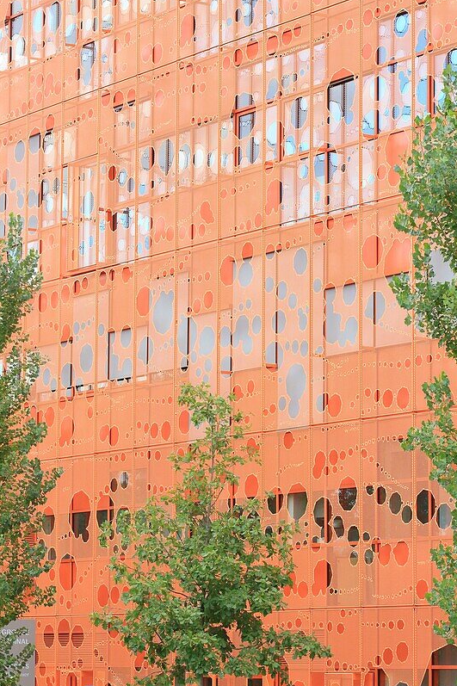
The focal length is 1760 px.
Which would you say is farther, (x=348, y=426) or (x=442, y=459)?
(x=348, y=426)

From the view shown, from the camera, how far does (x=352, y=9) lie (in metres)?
30.3

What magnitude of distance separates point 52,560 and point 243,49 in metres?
11.1

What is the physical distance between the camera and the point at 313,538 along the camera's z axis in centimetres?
2955

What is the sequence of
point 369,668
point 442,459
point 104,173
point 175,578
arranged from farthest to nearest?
point 104,173 > point 369,668 > point 175,578 > point 442,459

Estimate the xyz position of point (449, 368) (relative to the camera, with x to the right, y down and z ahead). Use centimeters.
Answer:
(346, 40, 2755)

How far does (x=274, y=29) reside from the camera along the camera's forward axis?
31950 mm

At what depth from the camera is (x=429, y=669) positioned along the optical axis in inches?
1065

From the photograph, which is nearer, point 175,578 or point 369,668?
point 175,578

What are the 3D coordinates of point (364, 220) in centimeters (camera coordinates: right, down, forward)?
(227, -204, 2946)

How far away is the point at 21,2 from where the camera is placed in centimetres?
3915

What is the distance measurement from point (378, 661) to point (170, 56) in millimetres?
12959

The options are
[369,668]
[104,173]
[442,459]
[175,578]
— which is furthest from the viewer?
[104,173]

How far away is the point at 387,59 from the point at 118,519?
9592mm

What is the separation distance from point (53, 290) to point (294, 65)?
8259mm

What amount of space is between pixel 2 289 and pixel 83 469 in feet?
28.7

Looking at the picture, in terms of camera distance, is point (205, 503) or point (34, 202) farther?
point (34, 202)

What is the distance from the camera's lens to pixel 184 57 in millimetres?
34118

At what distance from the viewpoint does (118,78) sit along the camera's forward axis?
35.7 m

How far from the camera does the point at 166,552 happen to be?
23983 mm

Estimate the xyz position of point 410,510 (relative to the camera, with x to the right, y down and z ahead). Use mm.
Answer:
(2888, 2656, 27786)

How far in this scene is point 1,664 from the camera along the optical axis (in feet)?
85.8

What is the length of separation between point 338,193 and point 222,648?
944 centimetres
